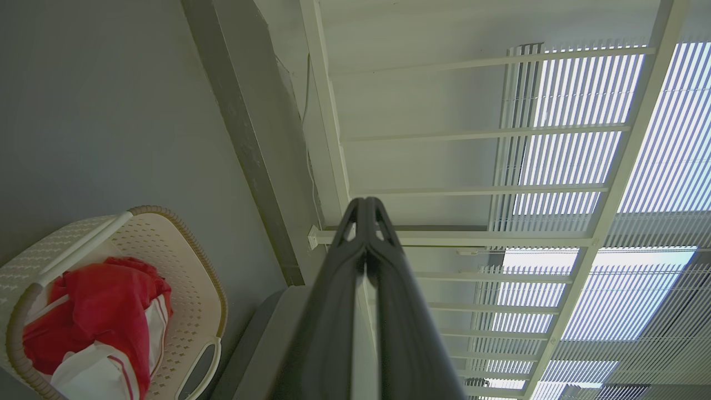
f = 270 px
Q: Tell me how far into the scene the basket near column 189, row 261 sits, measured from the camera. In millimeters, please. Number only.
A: 444
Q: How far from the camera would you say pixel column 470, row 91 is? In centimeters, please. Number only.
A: 89.1
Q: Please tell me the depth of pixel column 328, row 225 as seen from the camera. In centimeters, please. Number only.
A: 124.5
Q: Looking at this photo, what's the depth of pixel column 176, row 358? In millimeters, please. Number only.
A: 432
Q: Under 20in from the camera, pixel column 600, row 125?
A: no
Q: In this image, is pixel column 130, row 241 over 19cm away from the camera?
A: yes
